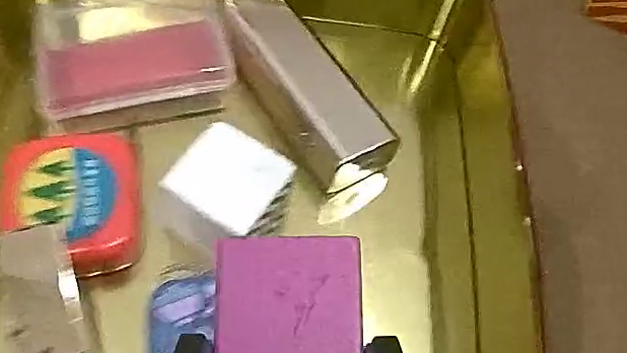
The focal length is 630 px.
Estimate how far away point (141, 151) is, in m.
0.212
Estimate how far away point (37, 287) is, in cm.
17.3
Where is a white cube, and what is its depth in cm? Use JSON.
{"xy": [225, 189], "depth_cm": 18.7}
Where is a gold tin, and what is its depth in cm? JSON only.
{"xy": [482, 136], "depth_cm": 20.0}
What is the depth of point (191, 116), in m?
0.218
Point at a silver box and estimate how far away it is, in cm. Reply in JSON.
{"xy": [310, 93], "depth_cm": 20.7}
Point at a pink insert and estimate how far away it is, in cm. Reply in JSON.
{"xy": [133, 60], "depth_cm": 21.1}
